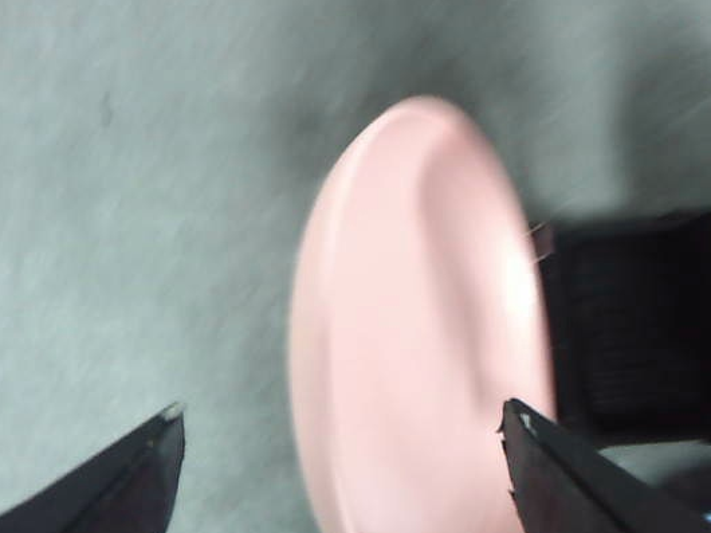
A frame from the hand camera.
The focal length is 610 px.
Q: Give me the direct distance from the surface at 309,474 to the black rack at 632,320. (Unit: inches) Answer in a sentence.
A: Measured in 3D, the distance from the surface at 309,474 to the black rack at 632,320 is 8.8 inches.
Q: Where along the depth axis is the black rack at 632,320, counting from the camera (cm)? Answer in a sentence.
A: The black rack at 632,320 has a depth from the camera of 32.0 centimetres.
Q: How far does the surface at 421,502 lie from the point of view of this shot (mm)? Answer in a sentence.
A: Looking through the camera, the surface at 421,502 is about 239 millimetres away.
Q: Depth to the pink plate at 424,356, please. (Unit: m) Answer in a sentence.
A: From the viewpoint of this photo, the pink plate at 424,356 is 0.263 metres away.
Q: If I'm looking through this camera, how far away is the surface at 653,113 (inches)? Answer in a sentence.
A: Looking through the camera, the surface at 653,113 is about 13.2 inches away.
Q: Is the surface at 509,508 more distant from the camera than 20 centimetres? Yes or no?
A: yes
